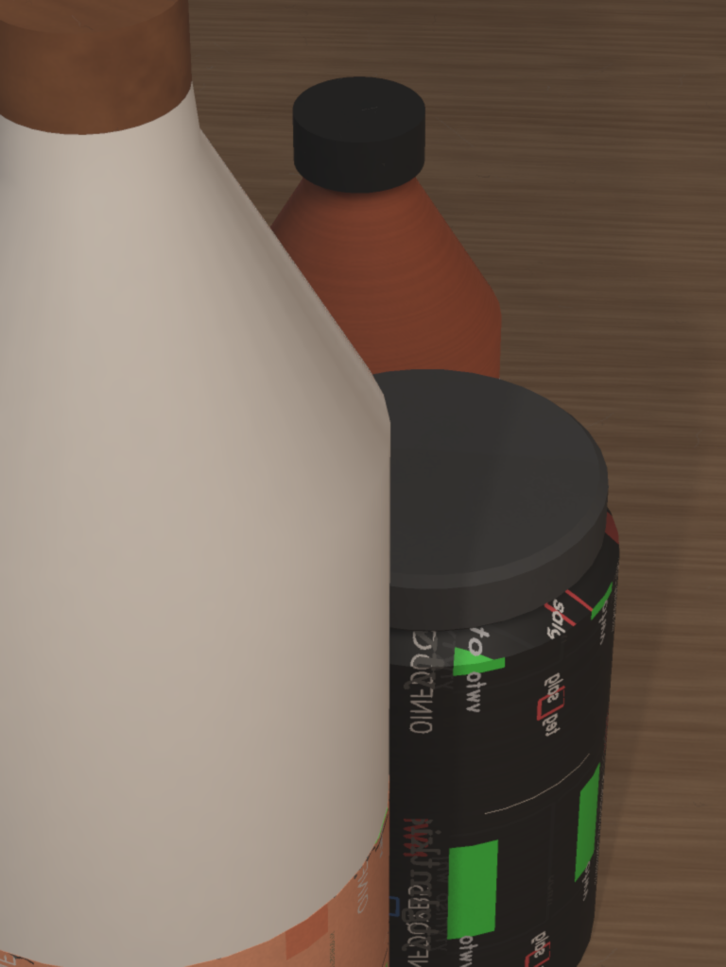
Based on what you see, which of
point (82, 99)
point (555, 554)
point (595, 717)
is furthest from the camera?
point (595, 717)

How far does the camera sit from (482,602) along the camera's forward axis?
55.3 centimetres

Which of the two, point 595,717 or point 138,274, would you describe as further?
point 595,717

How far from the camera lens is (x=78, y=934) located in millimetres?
439

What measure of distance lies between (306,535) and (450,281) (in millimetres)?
227

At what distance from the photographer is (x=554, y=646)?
1.858 ft

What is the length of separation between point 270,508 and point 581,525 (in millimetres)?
171

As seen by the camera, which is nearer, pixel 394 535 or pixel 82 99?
pixel 82 99

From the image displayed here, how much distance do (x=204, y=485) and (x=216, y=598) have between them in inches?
0.67

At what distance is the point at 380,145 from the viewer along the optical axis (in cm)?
60.1

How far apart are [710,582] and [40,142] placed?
1.364 ft

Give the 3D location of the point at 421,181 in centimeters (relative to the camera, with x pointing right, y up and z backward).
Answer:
(2.0, 10.4, -94.0)

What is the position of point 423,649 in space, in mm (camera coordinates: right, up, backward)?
(13, -34, -558)

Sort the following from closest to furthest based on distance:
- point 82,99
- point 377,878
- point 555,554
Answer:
point 82,99, point 377,878, point 555,554

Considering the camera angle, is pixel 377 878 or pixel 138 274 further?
pixel 377 878

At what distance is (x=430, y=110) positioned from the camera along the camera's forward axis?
0.979m

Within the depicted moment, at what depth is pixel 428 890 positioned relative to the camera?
1.961ft

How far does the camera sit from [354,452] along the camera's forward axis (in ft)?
1.368

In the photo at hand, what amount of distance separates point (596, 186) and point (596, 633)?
38.4 cm

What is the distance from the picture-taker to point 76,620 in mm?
398

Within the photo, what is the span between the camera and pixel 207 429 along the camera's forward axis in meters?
0.396

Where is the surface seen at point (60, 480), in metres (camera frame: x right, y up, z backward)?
(-0.044, 0.000, -0.394)

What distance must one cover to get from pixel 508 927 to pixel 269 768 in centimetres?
19.8
